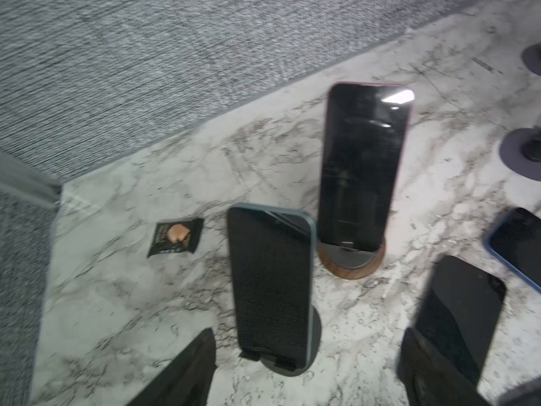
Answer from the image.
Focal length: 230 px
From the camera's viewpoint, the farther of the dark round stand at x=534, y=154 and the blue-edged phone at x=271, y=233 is the dark round stand.
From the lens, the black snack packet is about 33.4 centimeters away.
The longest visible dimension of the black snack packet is 6.9 centimeters.
